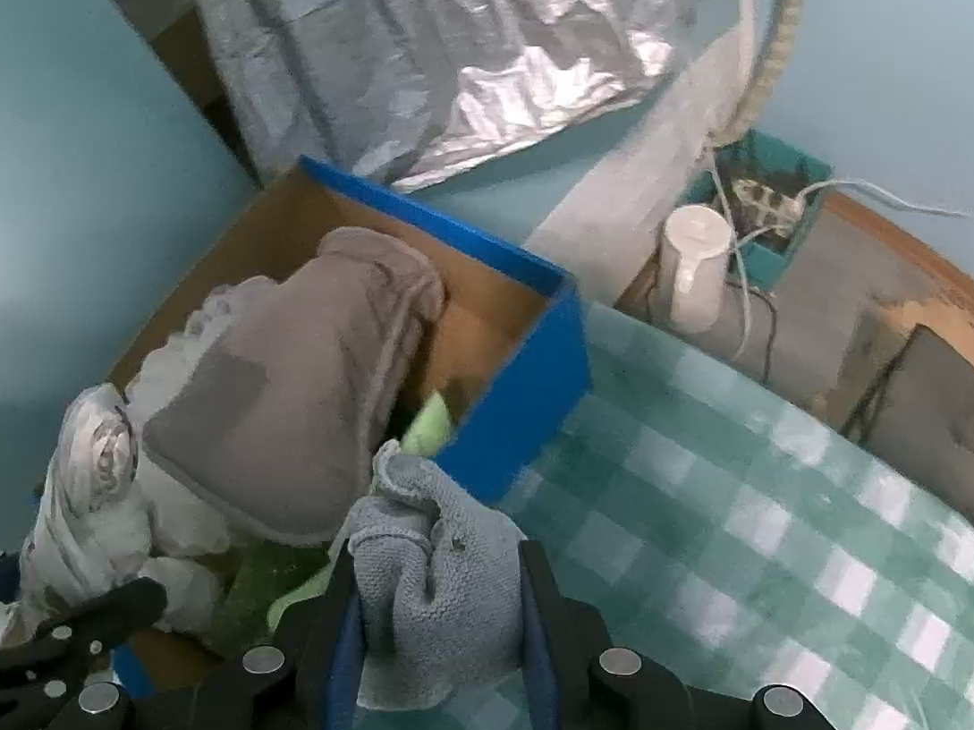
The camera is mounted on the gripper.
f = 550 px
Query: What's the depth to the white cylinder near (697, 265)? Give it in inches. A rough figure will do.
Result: About 33 in.
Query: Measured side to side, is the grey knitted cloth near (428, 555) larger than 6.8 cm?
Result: no
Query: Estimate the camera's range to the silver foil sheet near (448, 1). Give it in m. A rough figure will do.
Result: Its depth is about 0.36 m.
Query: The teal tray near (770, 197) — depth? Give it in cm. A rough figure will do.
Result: Estimated at 100 cm.
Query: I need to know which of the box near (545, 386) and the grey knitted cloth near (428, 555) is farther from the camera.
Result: I think the box.
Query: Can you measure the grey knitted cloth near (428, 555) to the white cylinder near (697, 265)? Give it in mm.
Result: Looks like 901 mm.
